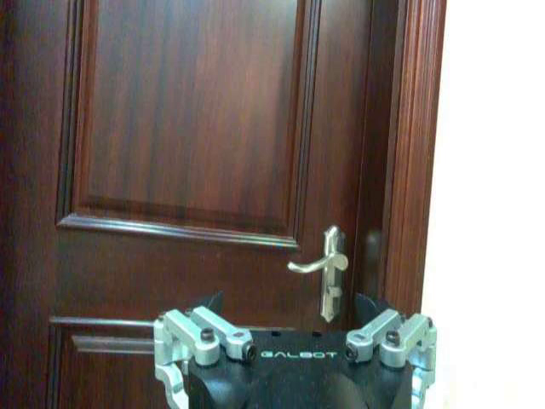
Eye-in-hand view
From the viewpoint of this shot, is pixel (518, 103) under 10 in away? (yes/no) No
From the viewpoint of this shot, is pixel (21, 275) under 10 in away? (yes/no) No
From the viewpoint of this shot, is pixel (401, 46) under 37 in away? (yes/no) Yes
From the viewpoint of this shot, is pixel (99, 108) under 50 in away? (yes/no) Yes
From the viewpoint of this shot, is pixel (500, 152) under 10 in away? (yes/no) No
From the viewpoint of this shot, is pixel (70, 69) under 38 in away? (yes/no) Yes
